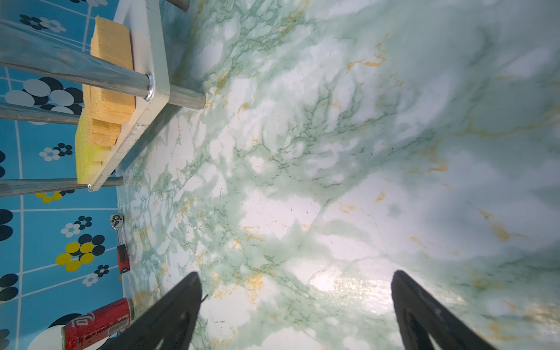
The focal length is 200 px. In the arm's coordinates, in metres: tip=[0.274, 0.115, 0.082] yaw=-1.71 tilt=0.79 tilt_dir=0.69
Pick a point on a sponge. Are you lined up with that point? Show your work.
Sponge: pixel (113, 105)
Going straight down, the gripper lands at: (348, 241)
Gap right in the picture ≈ -0.269 m
Gap up in the picture ≈ 0.132 m
Picture right, in the arm's axes = (cos(yaw), sin(yaw)) = (cos(-1.71), sin(-1.71)) = (-0.139, -0.990)
Picture up, in the arm's axes = (-sin(yaw), cos(yaw)) = (0.990, -0.139)
Move = gap right × picture right + gap up × picture up = -0.269 × (-0.139, -0.990) + 0.132 × (0.990, -0.139) = (0.168, 0.248) m
Goal = tip + move = (0.274, 0.115) + (0.168, 0.248) = (0.442, 0.363) m
Length of the move = √(0.168² + 0.248²) = 0.300 m
Lined up (within 0.02 m)? 0.300 ≥ 0.02, so no
